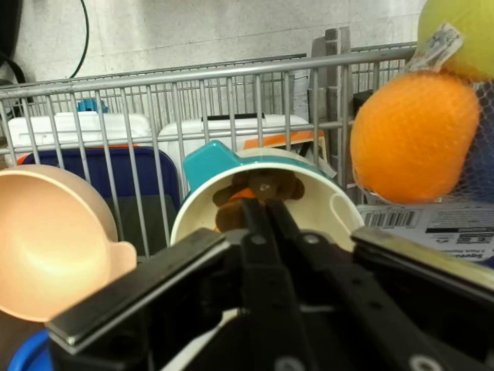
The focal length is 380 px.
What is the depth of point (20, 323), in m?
0.311
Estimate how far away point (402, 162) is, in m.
0.217
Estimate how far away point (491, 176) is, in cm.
21.7
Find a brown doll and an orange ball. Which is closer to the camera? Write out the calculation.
Brown doll: pixel (263, 183), depth: about 24.9 cm
Orange ball: pixel (417, 121), depth: about 20.7 cm
Comparison: 20.7 < 24.9
Closer: orange ball
